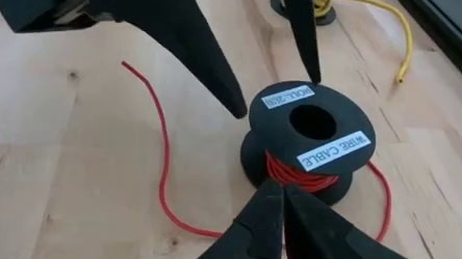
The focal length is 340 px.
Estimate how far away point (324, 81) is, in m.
0.26
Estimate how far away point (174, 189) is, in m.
0.17
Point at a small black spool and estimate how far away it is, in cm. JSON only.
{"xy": [313, 119], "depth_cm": 18.8}
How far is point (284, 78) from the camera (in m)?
0.25
